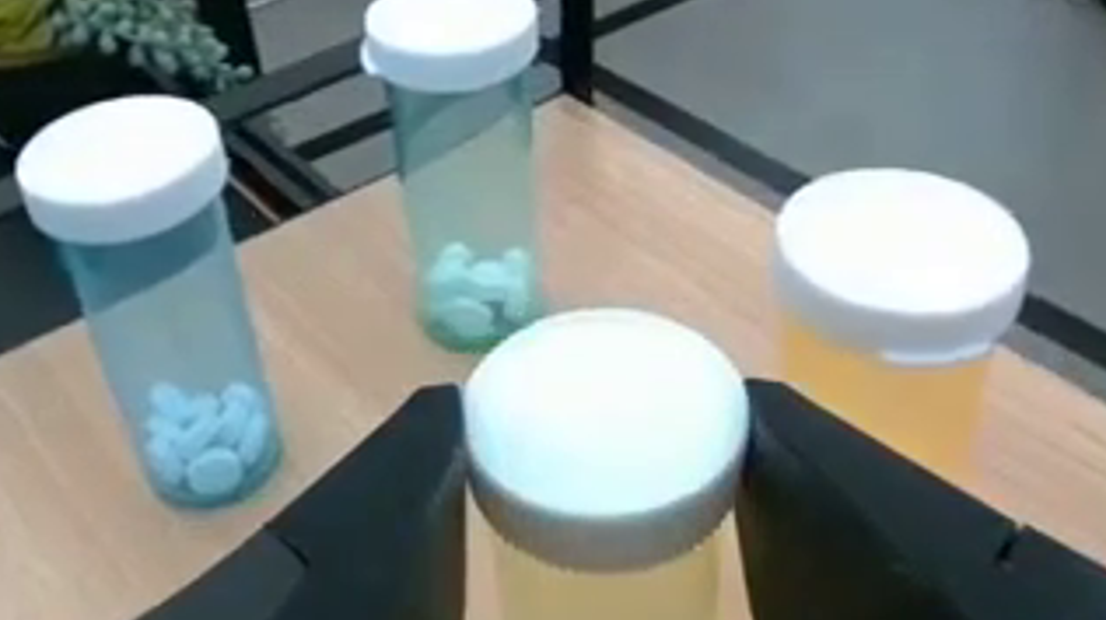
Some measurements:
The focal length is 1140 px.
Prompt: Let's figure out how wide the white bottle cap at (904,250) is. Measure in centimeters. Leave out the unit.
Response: 2.6

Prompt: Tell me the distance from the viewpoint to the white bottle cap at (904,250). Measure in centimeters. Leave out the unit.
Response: 12.2

